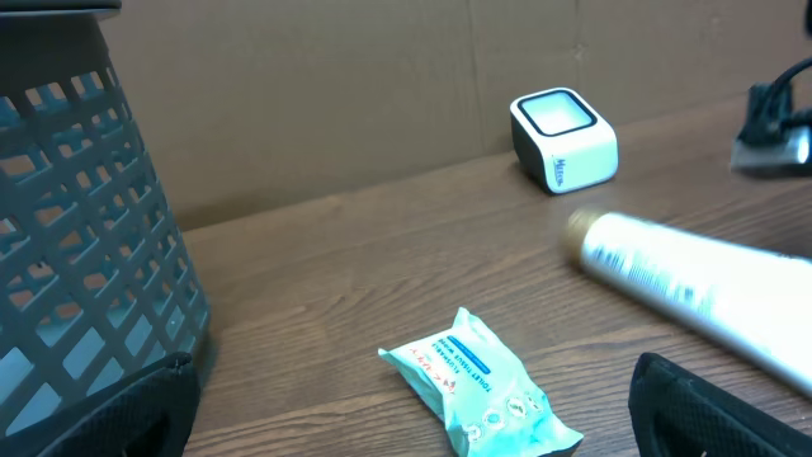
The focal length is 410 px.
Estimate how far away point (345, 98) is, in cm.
57.4
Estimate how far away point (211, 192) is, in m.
0.626
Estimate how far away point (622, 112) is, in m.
0.616
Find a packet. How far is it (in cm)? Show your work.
Position in the image: (461, 368)
Endpoints: (445, 425), (521, 362)
Size in the image = √((521 − 445)² + (425 − 362)²) = 99 px
Physical size ≈ 5.9 cm
Depth = focal length × physical size ÷ size in the image = 410 × 5.9 ÷ 99 = 24.4 cm
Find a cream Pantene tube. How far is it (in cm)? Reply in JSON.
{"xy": [731, 287], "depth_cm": 26.0}
